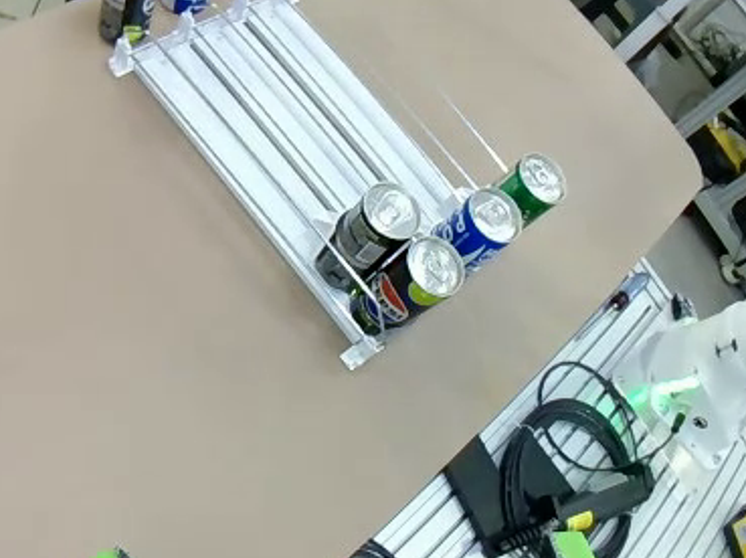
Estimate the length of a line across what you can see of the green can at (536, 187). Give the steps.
Actual size ~ 4.8 cm
Edges: (519, 161), (549, 207)
Size in pixels = sqrt((549 - 519)**2 + (207 - 161)**2) = 55 px
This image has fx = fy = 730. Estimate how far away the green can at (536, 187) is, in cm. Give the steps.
Depth = focal length * actual size / size in pixels = 730 * 4.8 / 55 = 63.7 cm
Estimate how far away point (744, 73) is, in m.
1.838
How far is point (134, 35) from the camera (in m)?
0.666
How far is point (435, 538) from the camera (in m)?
0.795
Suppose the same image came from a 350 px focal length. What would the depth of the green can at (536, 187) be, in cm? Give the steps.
Depth = focal length * actual size / size in pixels = 350 * 4.8 / 55 = 30.5 cm
